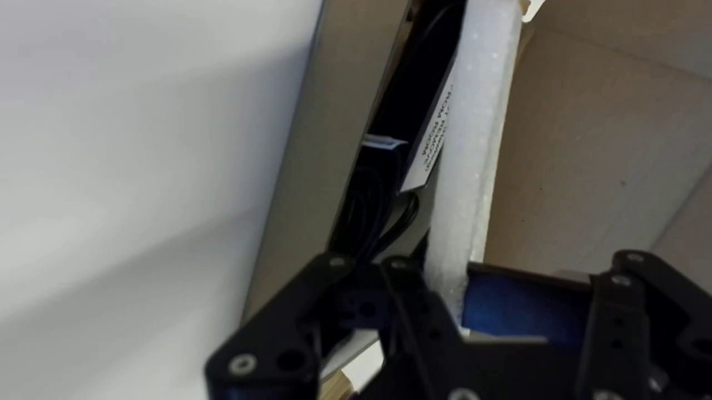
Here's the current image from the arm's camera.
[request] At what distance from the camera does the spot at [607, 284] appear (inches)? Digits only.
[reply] 4.4
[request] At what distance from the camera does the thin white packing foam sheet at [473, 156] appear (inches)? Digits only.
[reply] 4.7
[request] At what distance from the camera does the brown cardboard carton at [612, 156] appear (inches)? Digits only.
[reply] 9.4
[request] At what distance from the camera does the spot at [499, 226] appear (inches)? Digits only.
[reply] 11.0
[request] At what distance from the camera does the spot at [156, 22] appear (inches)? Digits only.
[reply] 4.8
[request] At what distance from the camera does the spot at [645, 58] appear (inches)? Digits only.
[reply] 8.8
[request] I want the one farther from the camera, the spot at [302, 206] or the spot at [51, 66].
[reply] spot at [302, 206]
